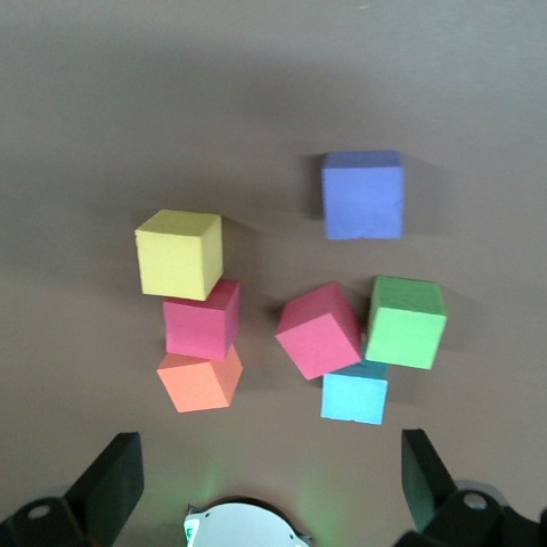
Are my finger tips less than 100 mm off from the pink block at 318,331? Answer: no
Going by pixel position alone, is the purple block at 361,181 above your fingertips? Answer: yes
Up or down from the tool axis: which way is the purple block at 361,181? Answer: up
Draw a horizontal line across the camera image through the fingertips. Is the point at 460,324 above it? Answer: yes
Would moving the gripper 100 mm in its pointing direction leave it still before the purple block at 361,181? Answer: yes
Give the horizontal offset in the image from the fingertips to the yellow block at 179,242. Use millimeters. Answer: left 92
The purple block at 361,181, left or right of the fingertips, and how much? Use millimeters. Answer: right 57
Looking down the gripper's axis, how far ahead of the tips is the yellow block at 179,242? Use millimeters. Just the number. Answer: 221
